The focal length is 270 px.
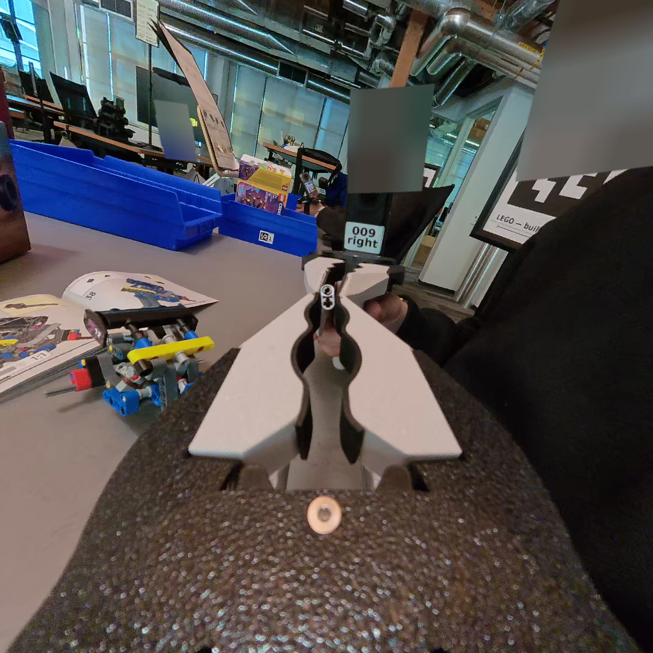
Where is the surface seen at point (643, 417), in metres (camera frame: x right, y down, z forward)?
(0.182, 0.052, 0.157)

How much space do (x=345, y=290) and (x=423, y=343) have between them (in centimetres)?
21.1

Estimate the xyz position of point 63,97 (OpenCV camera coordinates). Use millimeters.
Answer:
(-2568, -2233, 2674)

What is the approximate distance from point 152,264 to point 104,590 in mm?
477

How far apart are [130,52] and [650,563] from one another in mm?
7947

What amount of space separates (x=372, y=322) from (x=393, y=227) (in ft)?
3.202

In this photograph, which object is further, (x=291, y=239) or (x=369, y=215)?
(x=291, y=239)

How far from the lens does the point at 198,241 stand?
589 mm

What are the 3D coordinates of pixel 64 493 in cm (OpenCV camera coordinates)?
(-14.2, 9.1, 14.9)

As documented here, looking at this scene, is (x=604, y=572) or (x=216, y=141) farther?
(x=216, y=141)

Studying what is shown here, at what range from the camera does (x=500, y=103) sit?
3.339m

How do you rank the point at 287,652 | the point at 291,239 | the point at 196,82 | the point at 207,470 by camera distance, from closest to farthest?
the point at 287,652 → the point at 207,470 → the point at 291,239 → the point at 196,82

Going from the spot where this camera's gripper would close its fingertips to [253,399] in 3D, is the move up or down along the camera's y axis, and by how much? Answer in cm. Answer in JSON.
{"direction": "down", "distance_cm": 3.5}

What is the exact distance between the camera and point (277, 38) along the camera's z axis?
15.412 feet

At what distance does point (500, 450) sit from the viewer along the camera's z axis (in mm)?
65

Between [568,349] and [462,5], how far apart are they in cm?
405.7

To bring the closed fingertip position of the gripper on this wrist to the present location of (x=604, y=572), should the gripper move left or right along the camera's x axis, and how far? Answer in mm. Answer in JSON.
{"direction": "right", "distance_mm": 147}

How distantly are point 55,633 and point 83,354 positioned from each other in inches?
9.51

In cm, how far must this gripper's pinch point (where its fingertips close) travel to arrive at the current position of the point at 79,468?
17.5

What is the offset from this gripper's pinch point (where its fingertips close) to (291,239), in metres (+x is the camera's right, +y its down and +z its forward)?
(-0.101, -0.240, 0.645)

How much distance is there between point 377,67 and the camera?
412.0cm

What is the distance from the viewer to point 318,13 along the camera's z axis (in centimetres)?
399.3

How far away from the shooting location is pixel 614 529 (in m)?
0.149

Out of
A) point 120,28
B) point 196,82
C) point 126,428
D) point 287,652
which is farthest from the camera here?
point 120,28

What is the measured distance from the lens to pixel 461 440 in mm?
67

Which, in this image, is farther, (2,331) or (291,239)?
(291,239)

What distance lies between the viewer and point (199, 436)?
68mm
